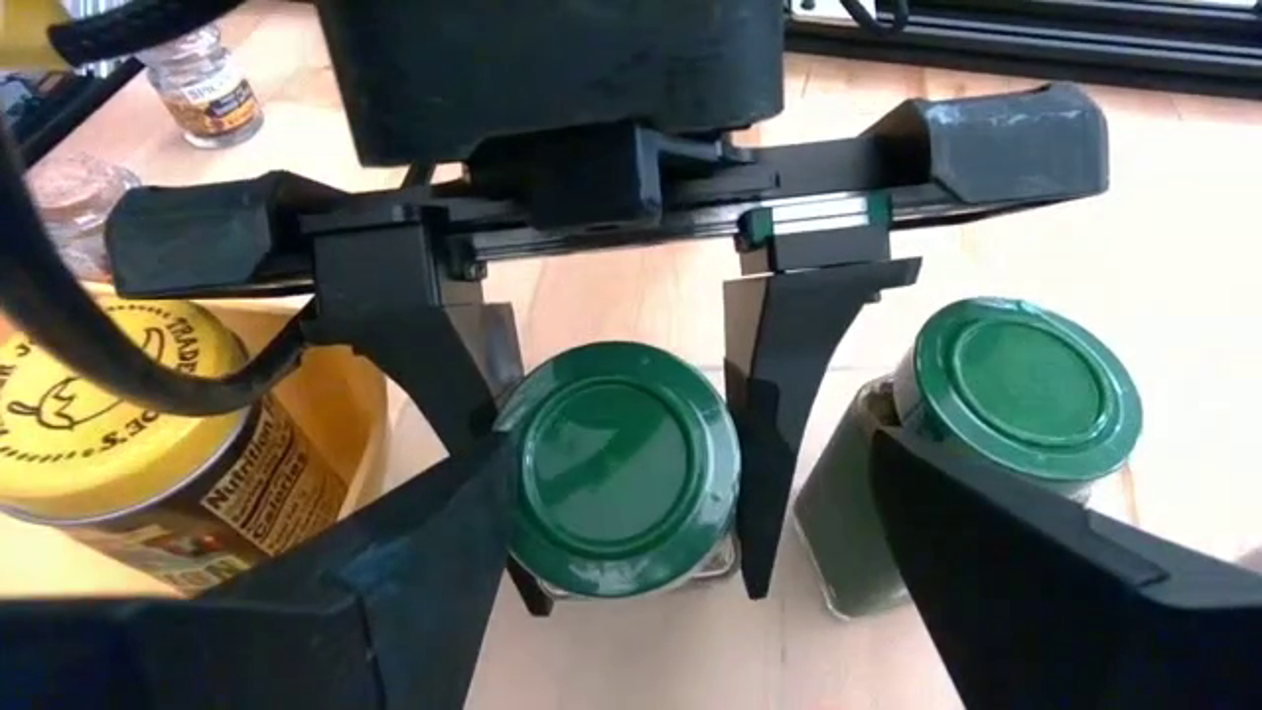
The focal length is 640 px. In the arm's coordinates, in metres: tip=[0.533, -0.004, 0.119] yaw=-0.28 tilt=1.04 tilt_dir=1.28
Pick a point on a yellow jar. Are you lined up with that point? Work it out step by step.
Yellow jar: pixel (119, 454)
Spot straight below the gripper: (684, 495)
Gap right in the image: about -0.108 m
Gap up in the image: about 0.006 m
Image right, in the arm's axes = (cos(yaw), sin(yaw)) = (cos(-0.28), sin(-0.28)) = (0.961, -0.276)
Image up, in the arm's axes = (-sin(yaw), cos(yaw)) = (0.276, 0.961)
Move = gap right * image right + gap up * image up = -0.108 * (0.961, -0.276) + 0.006 * (0.276, 0.961) = (-0.102, 0.036) m
New position = tip + move = (0.533, -0.004) + (-0.102, 0.036) = (0.431, 0.032) m
Distance to move = sqrt((-0.102)^2 + 0.036^2) = 0.108 m
Lined up (within 0.02 m)? 0.108 >= 0.02, so no
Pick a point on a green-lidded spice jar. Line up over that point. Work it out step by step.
Green-lidded spice jar: pixel (620, 462)
Spot straight below the gripper: (684, 495)
Gap right in the image: about -0.012 m
Gap up in the image: about 0.005 m
Image right, in the arm's axes = (cos(yaw), sin(yaw)) = (cos(-0.28), sin(-0.28)) = (0.961, -0.276)
Image up, in the arm's axes = (-sin(yaw), cos(yaw)) = (0.276, 0.961)
Move = gap right * image right + gap up * image up = -0.012 * (0.961, -0.276) + 0.005 * (0.276, 0.961) = (-0.010, 0.008) m
New position = tip + move = (0.533, -0.004) + (-0.010, 0.008) = (0.523, 0.004) m
Distance to move = sqrt((-0.010)^2 + 0.008^2) = 0.013 m
Lined up before moving (within 0.02 m)? 0.013 < 0.02, so yes
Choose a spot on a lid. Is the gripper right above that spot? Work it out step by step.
Lid: pixel (529, 494)
Spot straight below the gripper: (684, 495)
Gap right in the image: about -0.029 m
Gap up in the image: about -0.001 m
Image right, in the arm's axes = (cos(yaw), sin(yaw)) = (cos(-0.28), sin(-0.28)) = (0.961, -0.276)
Image up, in the arm's axes = (-sin(yaw), cos(yaw)) = (0.276, 0.961)
Move = gap right * image right + gap up * image up = -0.029 * (0.961, -0.276) + (-0.001) * (0.276, 0.961) = (-0.028, 0.007) m
New position = tip + move = (0.533, -0.004) + (-0.028, 0.007) = (0.505, 0.003) m
Distance to move = sqrt((-0.028)^2 + 0.007^2) = 0.029 m
Lined up (within 0.02 m)? 0.029 >= 0.02, so no
